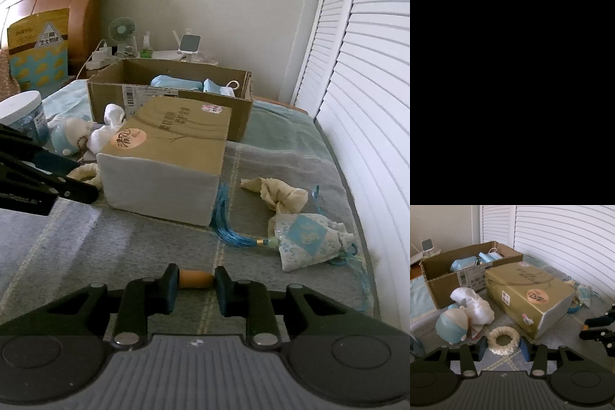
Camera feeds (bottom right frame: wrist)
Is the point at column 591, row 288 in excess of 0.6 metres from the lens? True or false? False
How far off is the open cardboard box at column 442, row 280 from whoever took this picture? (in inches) 6.6
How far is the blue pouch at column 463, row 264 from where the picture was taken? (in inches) 9.8
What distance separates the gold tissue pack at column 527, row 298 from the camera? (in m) 0.147
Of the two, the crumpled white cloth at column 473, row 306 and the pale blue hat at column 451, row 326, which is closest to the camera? pale blue hat
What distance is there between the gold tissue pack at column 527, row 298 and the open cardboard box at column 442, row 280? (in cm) 14.2
